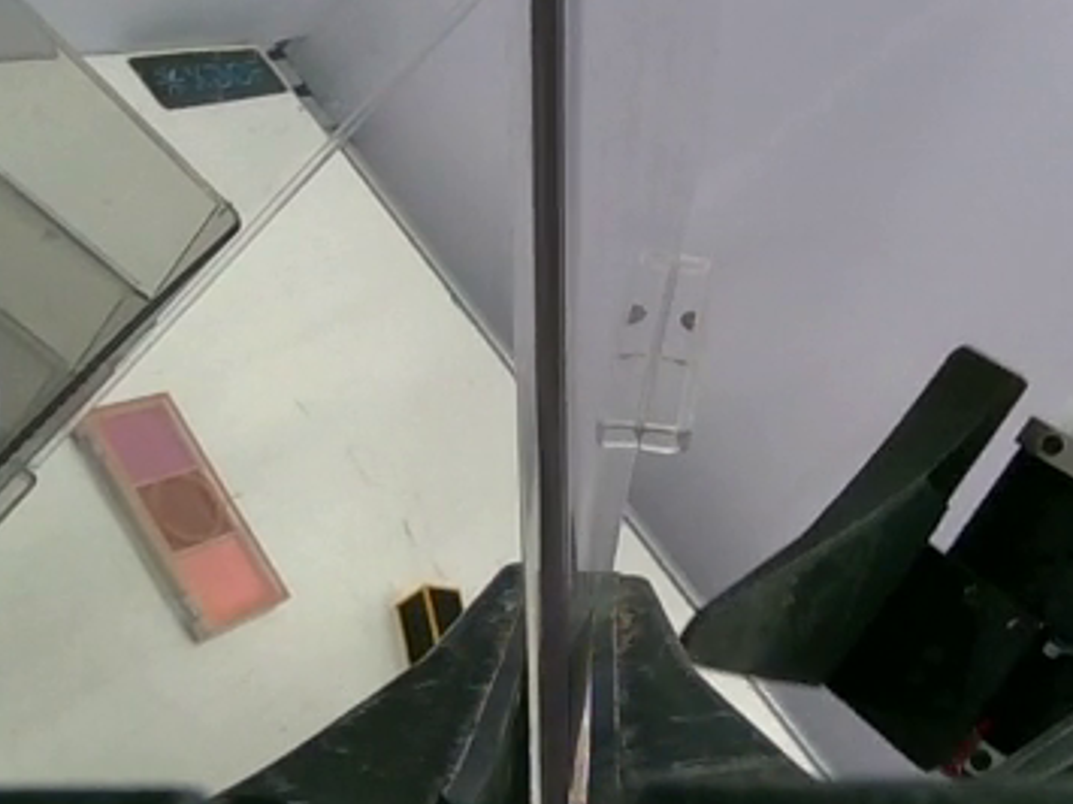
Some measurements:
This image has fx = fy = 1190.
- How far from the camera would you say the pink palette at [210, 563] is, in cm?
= 48.5
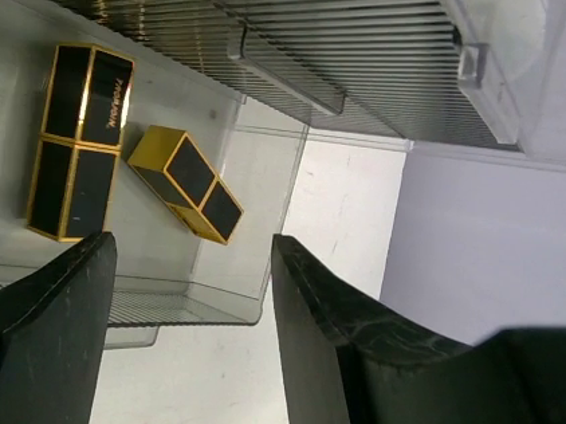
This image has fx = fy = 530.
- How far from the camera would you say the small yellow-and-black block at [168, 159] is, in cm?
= 24.2
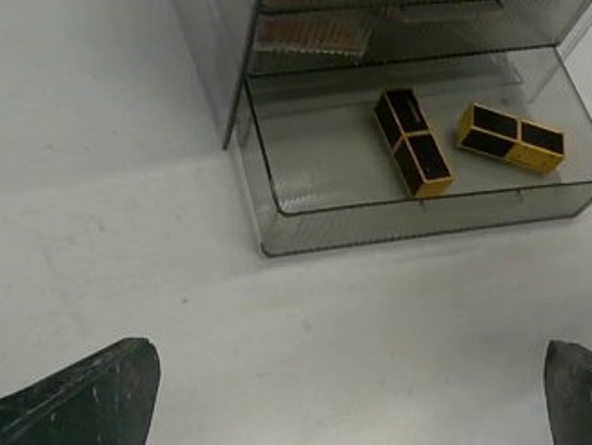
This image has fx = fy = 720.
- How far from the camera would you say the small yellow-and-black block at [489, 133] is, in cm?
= 48.7
